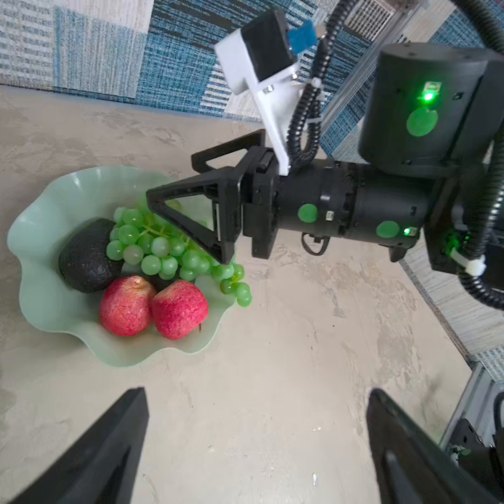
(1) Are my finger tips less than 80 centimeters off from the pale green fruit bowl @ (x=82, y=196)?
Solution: yes
